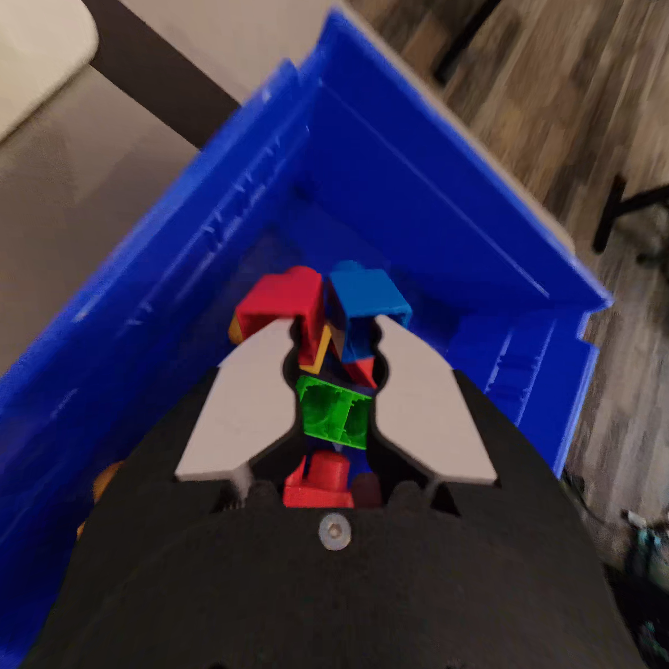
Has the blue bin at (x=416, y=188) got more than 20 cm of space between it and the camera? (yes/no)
No
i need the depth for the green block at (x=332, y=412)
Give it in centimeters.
17.6 cm
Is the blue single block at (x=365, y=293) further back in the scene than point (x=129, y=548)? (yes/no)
Yes
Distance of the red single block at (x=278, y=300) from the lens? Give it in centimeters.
12.3 cm
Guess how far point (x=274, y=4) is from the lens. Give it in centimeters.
21.3 cm
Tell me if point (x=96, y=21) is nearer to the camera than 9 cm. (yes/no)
No
